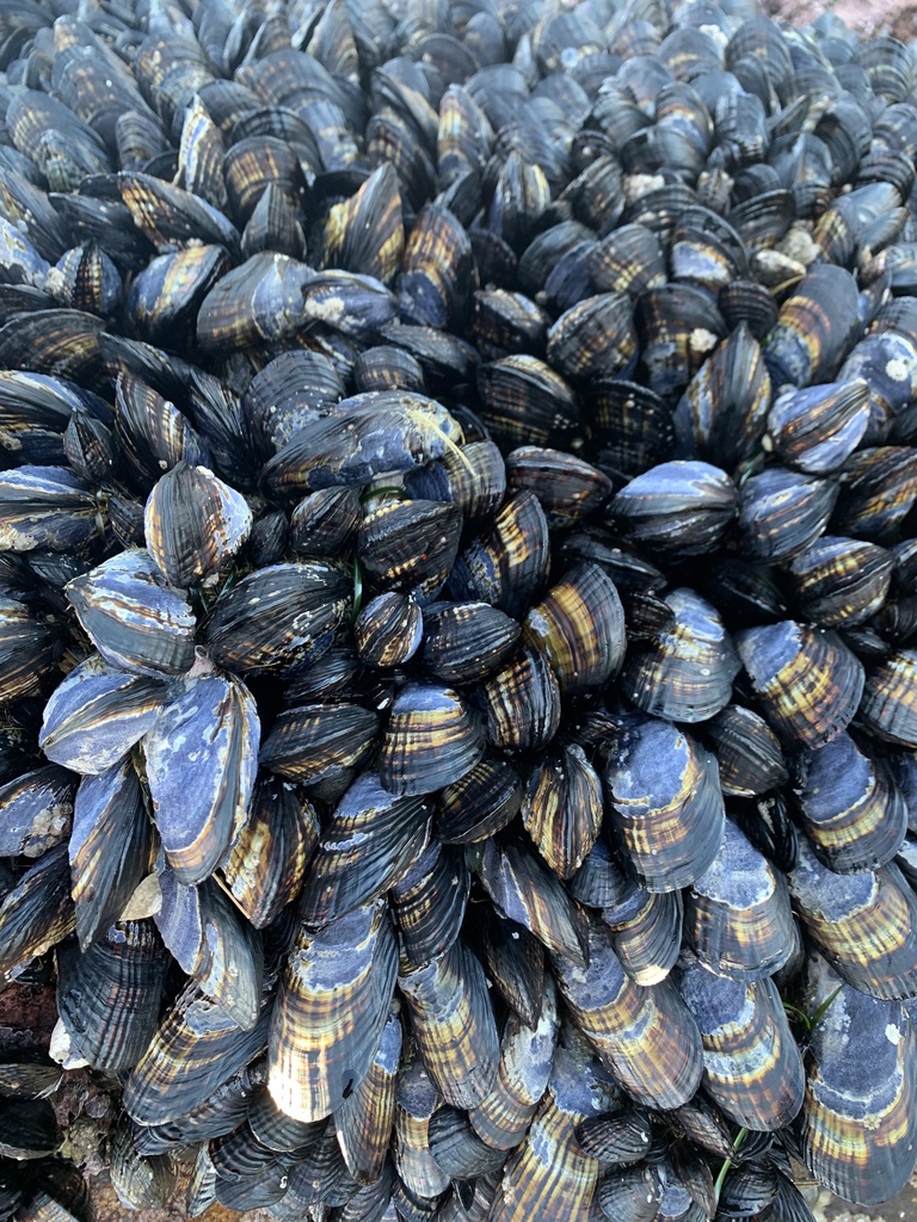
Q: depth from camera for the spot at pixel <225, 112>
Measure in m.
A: 0.40 metres
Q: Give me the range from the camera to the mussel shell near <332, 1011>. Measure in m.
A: 0.31 metres
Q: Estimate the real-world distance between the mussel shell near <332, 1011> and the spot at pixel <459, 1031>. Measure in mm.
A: 43 millimetres
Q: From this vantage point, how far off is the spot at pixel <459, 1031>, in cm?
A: 33 centimetres
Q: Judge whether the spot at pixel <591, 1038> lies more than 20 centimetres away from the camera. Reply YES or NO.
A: YES
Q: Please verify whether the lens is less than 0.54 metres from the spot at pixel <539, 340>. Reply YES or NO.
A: YES
